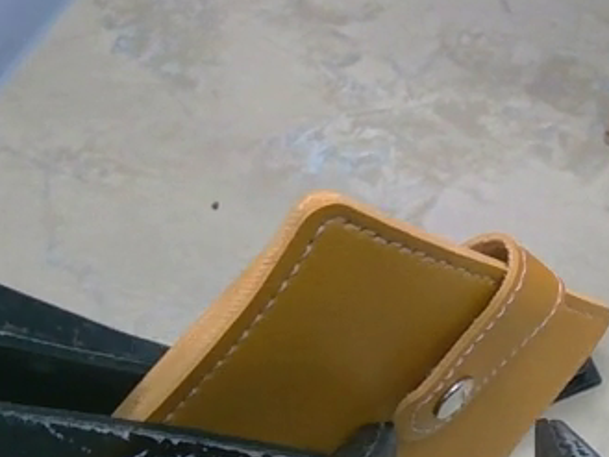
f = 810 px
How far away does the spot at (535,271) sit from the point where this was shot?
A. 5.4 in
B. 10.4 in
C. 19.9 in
A
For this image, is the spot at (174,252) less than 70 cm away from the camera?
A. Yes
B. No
A
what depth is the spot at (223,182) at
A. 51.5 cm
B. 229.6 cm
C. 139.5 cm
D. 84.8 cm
A
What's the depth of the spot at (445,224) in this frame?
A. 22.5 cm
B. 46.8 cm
B
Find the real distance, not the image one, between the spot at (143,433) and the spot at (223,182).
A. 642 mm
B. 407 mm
B
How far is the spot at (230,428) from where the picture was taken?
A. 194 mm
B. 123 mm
B
